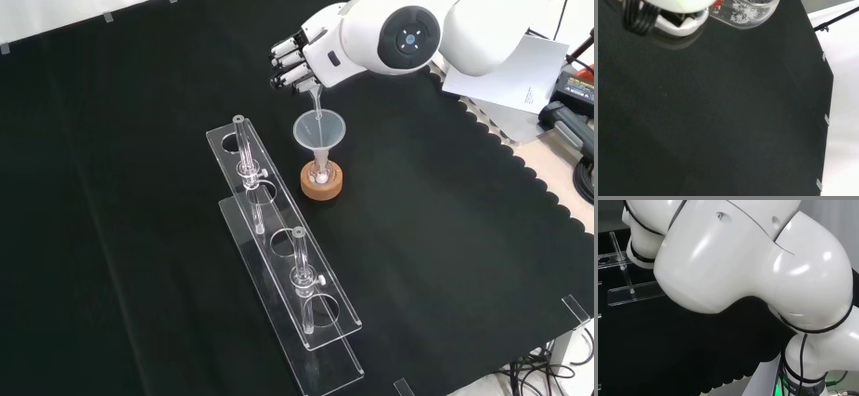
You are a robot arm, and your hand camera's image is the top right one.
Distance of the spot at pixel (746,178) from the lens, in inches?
19.1 inches
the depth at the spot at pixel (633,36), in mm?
336 millimeters
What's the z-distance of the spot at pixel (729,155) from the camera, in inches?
17.9 inches
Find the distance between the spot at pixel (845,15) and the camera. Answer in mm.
1123 millimeters
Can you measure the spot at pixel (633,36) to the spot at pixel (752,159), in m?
0.323 meters
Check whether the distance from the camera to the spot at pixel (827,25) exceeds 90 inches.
No
